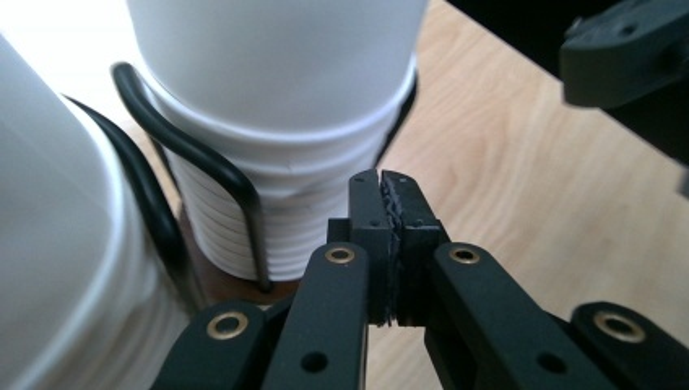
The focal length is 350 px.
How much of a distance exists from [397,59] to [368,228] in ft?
0.157

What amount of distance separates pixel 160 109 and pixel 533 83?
15.23 inches

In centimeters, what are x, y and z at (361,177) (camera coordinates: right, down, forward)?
(0.6, -0.5, 10.8)

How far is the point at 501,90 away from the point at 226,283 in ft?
1.045

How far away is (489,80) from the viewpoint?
0.361 m

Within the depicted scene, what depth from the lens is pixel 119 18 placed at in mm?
298

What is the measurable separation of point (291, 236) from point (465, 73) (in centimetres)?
29.3

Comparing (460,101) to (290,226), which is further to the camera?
(460,101)

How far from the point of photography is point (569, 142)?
33.8 centimetres

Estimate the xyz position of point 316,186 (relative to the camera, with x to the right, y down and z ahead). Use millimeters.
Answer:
(-9, -3, 116)

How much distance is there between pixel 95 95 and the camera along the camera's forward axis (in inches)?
9.95

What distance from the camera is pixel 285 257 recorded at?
165mm

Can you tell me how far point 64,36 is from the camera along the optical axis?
27.4 cm

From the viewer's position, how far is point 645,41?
0.256ft

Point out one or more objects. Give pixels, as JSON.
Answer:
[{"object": "wire holder", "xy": [195, 153]}]

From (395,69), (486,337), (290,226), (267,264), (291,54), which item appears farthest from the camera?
(267,264)

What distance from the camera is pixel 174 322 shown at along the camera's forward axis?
115 mm

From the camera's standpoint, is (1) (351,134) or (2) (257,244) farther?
(2) (257,244)
